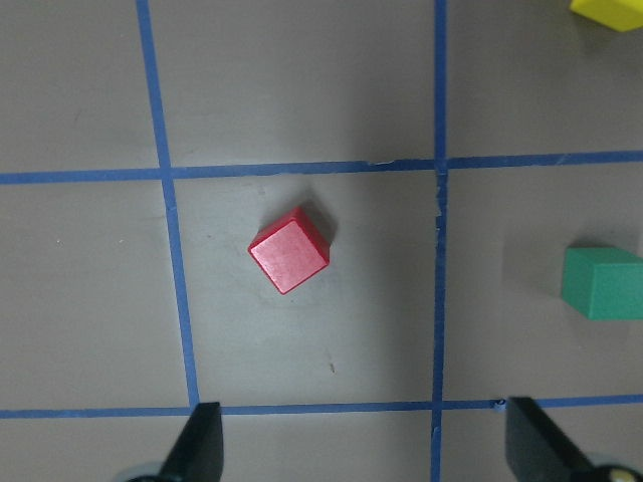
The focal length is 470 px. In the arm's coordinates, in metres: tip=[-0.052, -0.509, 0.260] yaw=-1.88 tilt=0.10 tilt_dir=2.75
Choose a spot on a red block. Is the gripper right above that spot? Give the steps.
Red block: pixel (291, 251)
Where the gripper would land: (341, 244)
Offset right in the picture ≈ -0.042 m
Offset up in the picture ≈ 0.006 m
Picture right, in the arm's axes = (cos(yaw), sin(yaw)) = (cos(-1.88), sin(-1.88)) = (-0.304, -0.953)
Picture up, in the arm's axes = (-sin(yaw), cos(yaw)) = (0.953, -0.304)
Move = offset right · picture right + offset up · picture up = -0.042 · (-0.304, -0.953) + 0.006 · (0.953, -0.304) = (0.018, 0.038) m
Goal = tip + move = (-0.052, -0.509) + (0.018, 0.038) = (-0.034, -0.471) m
Length of the move = √(0.018² + 0.038²) = 0.042 m
Lined up (within 0.02 m)? 0.042 ≥ 0.02, so no
